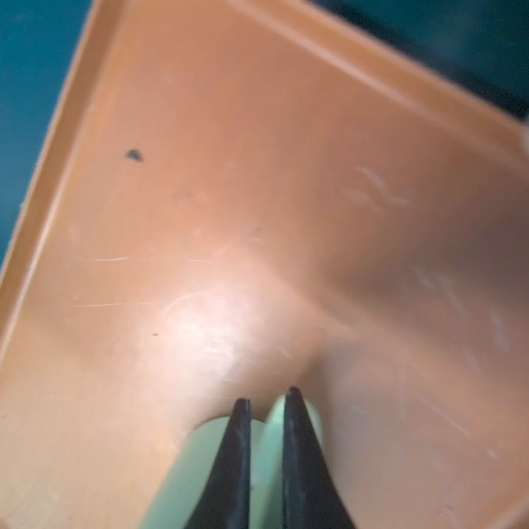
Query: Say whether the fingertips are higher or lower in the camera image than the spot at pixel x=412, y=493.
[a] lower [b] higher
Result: b
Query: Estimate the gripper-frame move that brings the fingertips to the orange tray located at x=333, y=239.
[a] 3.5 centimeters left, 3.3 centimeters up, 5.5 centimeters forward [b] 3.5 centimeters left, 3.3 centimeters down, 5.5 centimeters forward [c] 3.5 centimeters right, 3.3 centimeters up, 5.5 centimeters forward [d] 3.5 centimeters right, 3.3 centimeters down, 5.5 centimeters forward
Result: c
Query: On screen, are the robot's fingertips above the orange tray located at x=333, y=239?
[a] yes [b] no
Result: b
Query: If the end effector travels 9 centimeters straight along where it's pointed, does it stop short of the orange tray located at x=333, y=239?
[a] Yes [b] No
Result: b
